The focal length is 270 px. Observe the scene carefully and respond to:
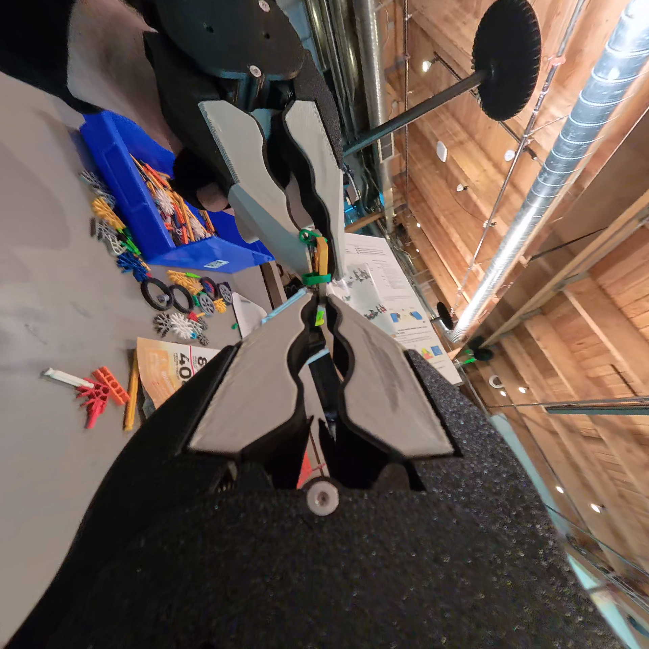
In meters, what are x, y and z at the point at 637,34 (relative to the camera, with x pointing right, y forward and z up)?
(1.464, 1.276, 1.356)

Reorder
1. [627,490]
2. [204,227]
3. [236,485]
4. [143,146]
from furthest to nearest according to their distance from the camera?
[627,490]
[204,227]
[143,146]
[236,485]

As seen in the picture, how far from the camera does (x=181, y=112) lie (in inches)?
4.84

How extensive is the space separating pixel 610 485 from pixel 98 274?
269.00 inches

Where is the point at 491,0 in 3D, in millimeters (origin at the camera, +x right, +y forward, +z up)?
(1684, 2738, 3257)

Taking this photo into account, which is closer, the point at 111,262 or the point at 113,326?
the point at 113,326

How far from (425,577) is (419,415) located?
0.04m

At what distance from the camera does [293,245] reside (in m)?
0.14

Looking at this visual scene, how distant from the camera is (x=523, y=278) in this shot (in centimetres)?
257.6

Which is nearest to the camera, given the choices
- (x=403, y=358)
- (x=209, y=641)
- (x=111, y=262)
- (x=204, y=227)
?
(x=209, y=641)

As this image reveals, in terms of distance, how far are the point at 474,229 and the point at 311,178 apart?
5705 millimetres

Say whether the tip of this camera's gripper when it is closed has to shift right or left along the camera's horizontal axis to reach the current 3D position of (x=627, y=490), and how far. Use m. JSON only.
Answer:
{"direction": "right", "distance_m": 4.588}

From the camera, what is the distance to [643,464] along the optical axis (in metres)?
3.43

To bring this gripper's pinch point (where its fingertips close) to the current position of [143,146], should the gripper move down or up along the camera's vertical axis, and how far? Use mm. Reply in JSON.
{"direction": "up", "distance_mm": 257}

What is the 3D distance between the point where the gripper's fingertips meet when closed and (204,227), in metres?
0.52

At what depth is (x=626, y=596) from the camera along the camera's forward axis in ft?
14.11

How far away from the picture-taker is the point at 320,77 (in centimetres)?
16.0

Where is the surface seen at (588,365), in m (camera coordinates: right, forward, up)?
(3.660, 3.773, -0.564)

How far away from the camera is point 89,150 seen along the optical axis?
1.137 ft

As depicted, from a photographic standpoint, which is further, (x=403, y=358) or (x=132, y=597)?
(x=403, y=358)

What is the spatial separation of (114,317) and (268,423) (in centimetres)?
29.4

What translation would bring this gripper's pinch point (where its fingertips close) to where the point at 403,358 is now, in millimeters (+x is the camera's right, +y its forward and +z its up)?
(26, -61, -26)

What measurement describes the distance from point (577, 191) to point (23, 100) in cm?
340.2

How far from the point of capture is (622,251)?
264.4 centimetres

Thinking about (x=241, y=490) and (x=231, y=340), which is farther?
(x=231, y=340)

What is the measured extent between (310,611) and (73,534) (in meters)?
0.24

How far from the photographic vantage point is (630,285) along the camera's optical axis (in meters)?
2.71
